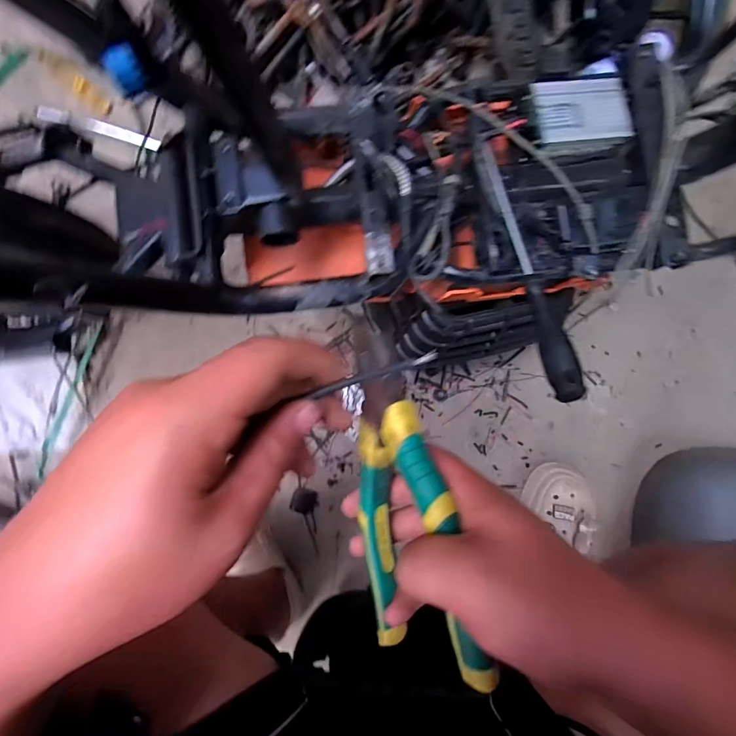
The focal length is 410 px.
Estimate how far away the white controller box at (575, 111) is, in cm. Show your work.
Edge pixels: (533, 116), (628, 107)
Real span across the view ≈ 9.8 cm
Apparent span = √((628 - 533)² + (116 - 107)²) = 95 px
Distance from the camera = focal length · real span / apparent span = 410 · 9.8 / 95 = 42.3 cm
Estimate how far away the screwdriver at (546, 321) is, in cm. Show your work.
Edge pixels: (482, 139), (572, 402)
Real span across the view ≈ 25.5 cm
Apparent span = √((572 - 482)² + (402 - 139)²) = 278 px
Distance from the camera = focal length · real span / apparent span = 410 · 25.5 / 278 = 37.6 cm
